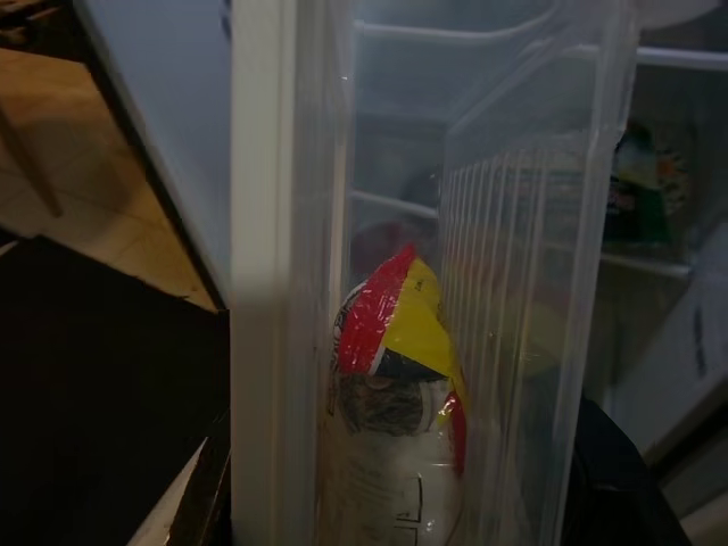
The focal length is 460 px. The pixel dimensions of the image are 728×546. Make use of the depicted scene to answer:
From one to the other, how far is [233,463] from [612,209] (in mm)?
462

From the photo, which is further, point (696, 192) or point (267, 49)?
point (696, 192)

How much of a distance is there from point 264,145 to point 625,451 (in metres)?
0.070

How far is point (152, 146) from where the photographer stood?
400mm

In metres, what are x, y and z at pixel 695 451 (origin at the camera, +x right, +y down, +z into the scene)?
(0.279, 0.157, 0.391)

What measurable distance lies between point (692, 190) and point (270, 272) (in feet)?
1.743

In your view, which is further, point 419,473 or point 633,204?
point 633,204

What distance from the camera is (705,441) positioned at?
1.249ft

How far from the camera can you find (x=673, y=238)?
1.399ft

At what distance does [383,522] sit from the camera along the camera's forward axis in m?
0.076

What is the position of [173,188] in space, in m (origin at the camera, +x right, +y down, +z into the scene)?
(-0.183, -0.074, 0.440)

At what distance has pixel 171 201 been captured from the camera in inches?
17.78

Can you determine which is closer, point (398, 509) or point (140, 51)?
point (398, 509)

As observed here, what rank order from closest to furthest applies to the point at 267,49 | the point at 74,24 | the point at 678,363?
the point at 267,49
the point at 74,24
the point at 678,363

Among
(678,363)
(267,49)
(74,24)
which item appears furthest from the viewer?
(678,363)

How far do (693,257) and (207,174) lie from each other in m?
0.472

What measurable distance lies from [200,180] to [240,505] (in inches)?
17.34

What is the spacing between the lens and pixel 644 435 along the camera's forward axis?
0.470 meters

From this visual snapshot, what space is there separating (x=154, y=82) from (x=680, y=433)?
543mm

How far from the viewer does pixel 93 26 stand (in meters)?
0.319

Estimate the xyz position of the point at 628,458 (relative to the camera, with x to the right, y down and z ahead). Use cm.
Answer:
(4.0, 2.9, 7.0)

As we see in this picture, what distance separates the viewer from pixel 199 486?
0.070 meters

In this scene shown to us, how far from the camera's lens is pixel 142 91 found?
366 mm
